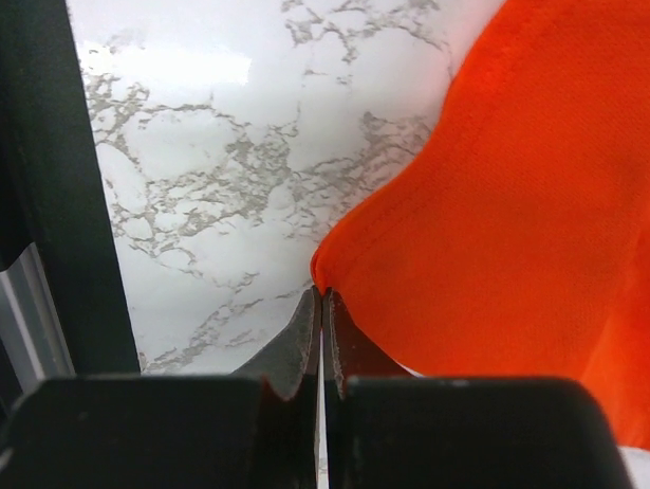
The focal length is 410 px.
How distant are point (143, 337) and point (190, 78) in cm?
10.2

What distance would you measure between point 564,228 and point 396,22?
0.094 meters

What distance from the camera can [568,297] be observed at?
6.47 inches

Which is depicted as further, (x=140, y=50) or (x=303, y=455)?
(x=140, y=50)

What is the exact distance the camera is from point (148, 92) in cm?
11.8

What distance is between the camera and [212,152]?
0.421ft

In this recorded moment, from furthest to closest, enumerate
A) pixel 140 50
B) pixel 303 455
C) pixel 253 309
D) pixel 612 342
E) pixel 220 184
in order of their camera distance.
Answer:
pixel 612 342 > pixel 253 309 > pixel 220 184 > pixel 140 50 > pixel 303 455

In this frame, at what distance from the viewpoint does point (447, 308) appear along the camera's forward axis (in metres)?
0.166

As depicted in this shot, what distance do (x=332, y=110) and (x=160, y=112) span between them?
0.167 ft

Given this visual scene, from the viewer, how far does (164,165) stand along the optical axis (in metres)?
0.129

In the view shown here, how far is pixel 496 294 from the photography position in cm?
16.4

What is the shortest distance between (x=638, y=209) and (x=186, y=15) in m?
0.159

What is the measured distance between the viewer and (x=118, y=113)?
0.120 metres

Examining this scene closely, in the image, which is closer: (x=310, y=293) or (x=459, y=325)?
(x=310, y=293)

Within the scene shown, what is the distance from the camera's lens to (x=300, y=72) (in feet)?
0.388

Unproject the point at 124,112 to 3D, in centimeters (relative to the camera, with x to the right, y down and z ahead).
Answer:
(-5.9, -3.9, 12.1)

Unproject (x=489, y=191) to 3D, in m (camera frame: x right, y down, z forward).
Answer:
(0.056, -0.018, 0.141)

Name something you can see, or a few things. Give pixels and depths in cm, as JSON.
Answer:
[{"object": "orange cloth", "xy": [520, 181], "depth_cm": 13.9}]
